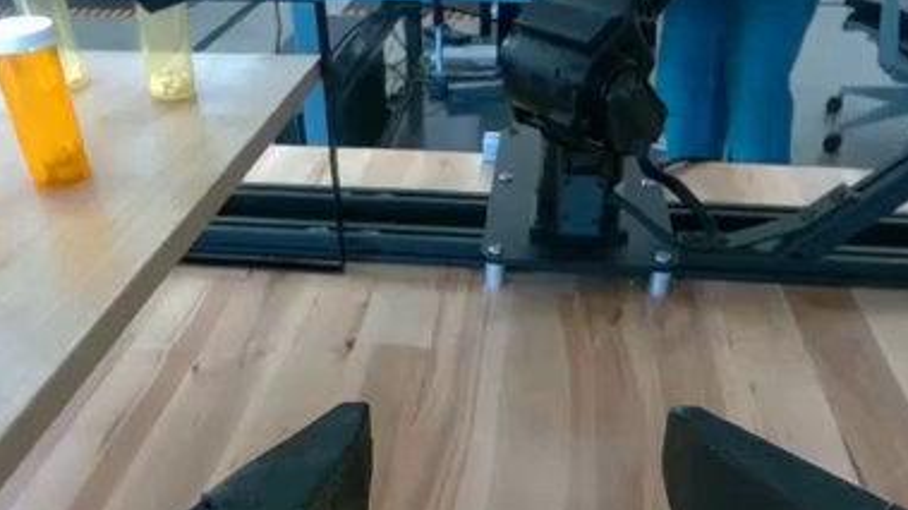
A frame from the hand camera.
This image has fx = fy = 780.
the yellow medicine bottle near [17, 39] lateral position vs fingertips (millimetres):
left: 172
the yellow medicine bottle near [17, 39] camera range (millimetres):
278
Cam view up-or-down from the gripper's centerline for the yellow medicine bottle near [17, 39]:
up
